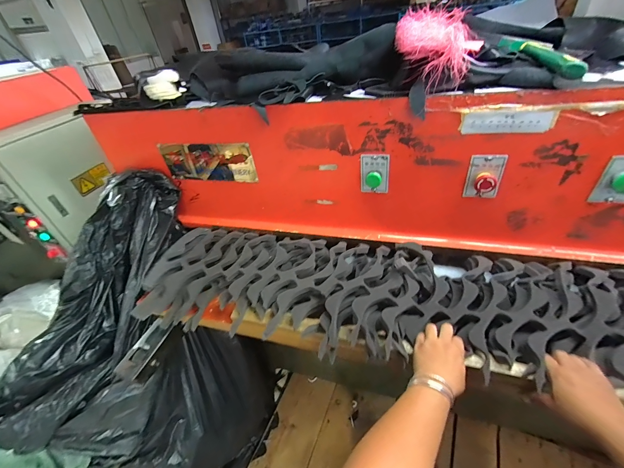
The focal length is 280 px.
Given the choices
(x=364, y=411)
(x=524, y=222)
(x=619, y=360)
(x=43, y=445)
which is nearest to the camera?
(x=619, y=360)

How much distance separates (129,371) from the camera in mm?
644

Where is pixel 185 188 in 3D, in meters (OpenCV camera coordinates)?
(-0.367, -0.131, 0.809)

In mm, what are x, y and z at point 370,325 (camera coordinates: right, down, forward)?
(110, 174, 530)

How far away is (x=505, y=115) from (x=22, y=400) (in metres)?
1.378

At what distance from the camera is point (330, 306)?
0.566 m

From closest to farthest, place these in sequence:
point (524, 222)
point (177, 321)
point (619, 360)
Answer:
point (619, 360), point (524, 222), point (177, 321)

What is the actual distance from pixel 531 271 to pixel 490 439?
99.4cm

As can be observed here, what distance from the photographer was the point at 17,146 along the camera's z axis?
902 mm

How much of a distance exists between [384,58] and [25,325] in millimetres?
1753

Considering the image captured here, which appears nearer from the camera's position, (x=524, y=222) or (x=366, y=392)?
(x=524, y=222)

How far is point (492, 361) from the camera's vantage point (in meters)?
0.483

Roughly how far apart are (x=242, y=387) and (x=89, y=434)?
0.469 m

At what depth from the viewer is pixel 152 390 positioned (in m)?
0.824

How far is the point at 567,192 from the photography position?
517 millimetres

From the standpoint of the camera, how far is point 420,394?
1.370ft

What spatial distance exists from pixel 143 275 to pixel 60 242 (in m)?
0.595

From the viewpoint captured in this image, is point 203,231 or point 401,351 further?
point 203,231

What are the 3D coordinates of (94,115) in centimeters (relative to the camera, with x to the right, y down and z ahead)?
(-55.6, -30.2, 71.5)

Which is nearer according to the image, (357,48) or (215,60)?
(357,48)

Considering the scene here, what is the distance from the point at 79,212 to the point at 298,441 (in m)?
1.309

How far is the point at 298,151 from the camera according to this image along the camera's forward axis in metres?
0.636

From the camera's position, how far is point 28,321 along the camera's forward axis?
124.8 centimetres
